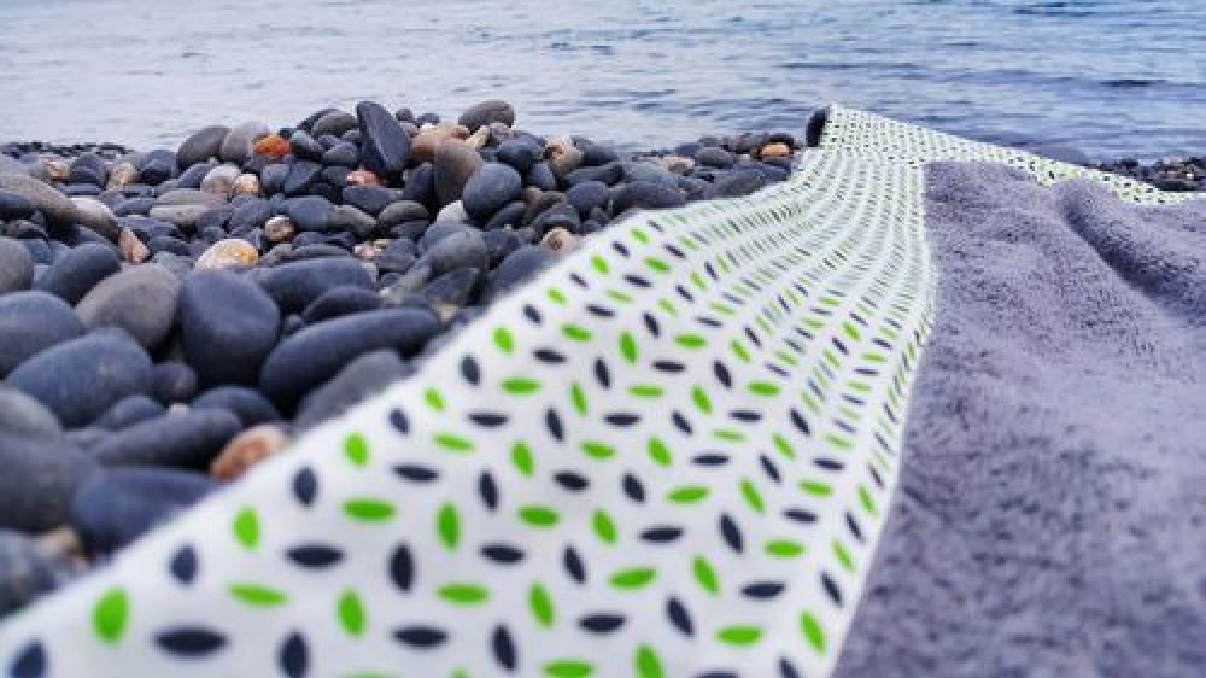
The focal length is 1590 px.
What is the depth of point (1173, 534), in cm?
66.4
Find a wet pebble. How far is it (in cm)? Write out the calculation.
Pixel: (133, 503)
Opposite edges: (73, 524), (208, 478)
Apparent size = sqrt((208 - 73)^2 + (524 - 478)^2) = 143 px
True size ≈ 5.0 cm
Depth = focal length * true size / apparent size = 1590 * 5.0 / 143 = 55.6 cm
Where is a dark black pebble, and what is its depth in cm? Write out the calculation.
Pixel: (341, 348)
Opposite edges: (261, 380), (432, 314)
Apparent size = sqrt((432 - 261)^2 + (380 - 314)^2) = 183 px
True size ≈ 8.2 cm
Depth = focal length * true size / apparent size = 1590 * 8.2 / 183 = 71.2 cm
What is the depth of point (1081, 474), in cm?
70.9
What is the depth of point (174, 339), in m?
0.822
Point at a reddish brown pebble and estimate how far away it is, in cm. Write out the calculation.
Pixel: (247, 452)
Opposite edges: (211, 474), (280, 430)
Apparent size = sqrt((280 - 211)^2 + (474 - 430)^2) = 82 px
True size ≈ 3.2 cm
Depth = focal length * true size / apparent size = 1590 * 3.2 / 82 = 62.0 cm
